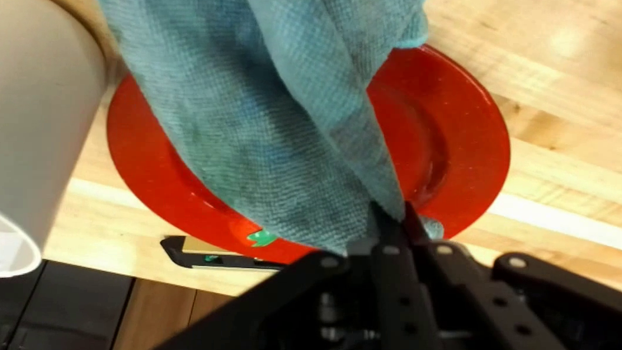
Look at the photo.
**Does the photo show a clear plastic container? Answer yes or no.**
No

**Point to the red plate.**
459,132

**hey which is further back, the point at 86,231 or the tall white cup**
The point at 86,231

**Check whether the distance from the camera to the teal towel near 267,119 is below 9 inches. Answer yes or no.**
Yes

